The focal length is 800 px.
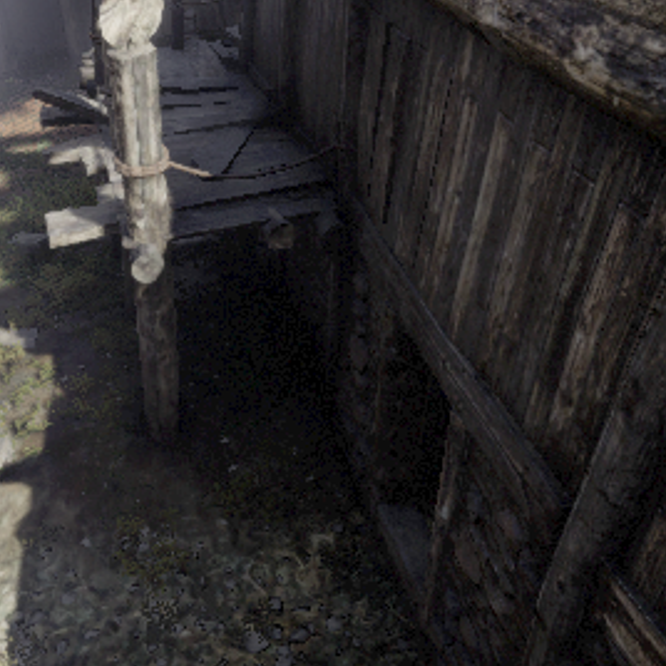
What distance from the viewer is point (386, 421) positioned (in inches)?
307

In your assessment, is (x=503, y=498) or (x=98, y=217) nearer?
(x=503, y=498)

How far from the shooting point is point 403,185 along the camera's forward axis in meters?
6.93

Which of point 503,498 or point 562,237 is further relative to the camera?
point 503,498

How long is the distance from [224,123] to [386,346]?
175 inches

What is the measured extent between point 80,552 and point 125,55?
5.34m

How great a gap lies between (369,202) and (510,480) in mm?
3365

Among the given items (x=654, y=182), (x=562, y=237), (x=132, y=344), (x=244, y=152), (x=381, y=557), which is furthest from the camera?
(x=132, y=344)

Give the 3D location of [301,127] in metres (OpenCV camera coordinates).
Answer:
(-0.41, -2.43, 9.87)

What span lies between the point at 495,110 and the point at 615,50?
1.38m

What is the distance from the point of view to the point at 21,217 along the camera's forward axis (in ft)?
49.0

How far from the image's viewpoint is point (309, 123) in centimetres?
949

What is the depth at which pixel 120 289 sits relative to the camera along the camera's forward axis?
12.2m

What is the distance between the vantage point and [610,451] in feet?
13.7

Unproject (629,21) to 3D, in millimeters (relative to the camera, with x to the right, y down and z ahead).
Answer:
(1389, -1454, 4047)

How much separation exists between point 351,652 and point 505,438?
3.91 meters

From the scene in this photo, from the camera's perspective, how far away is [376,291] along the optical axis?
25.6 feet

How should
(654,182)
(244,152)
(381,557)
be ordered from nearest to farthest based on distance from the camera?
(654,182) → (381,557) → (244,152)

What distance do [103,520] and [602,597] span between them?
6259 mm

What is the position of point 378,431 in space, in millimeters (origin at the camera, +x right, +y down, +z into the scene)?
(434, 1007, 7913)

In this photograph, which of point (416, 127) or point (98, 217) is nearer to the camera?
point (416, 127)

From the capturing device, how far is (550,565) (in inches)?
189

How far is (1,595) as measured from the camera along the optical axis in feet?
27.4
